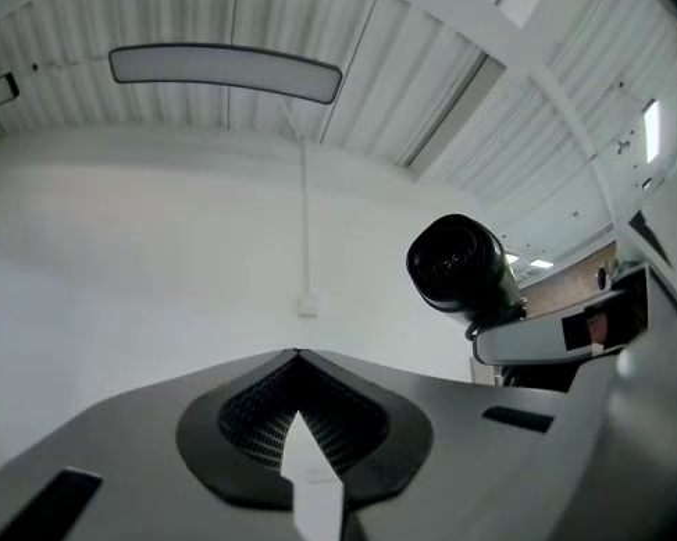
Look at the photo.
Prompt: Checking: how far is the spot at (217,223) from my camera right now? Give it in centimetres. Tell me briefly.
Response: From where the picture was taken, the spot at (217,223) is about 89.5 cm away.

Prompt: Checking: how far is the spot at (294,134) from my camera right now? Give it in centimetres. Tell me briefly.
Response: From where the picture was taken, the spot at (294,134) is about 132.6 cm away.

Prompt: Checking: how far is the spot at (107,241) from my camera right now? Give it in centimetres. Tell me briefly.
Response: From where the picture was taken, the spot at (107,241) is about 62.3 cm away.

Prompt: Checking: how far is the spot at (316,213) from my camera right now? Give it in centimetres. Tell me briefly.
Response: From where the picture was taken, the spot at (316,213) is about 114.9 cm away.

Prompt: Checking: how far is the spot at (104,188) from my camera right now? Give it in centimetres. Tell me briefly.
Response: From where the picture was taken, the spot at (104,188) is about 66.9 cm away.

Prompt: Checking: how far is the spot at (324,131) from my camera right now? Give it in centimetres. Tell me briefly.
Response: From where the picture was taken, the spot at (324,131) is about 134.8 cm away.

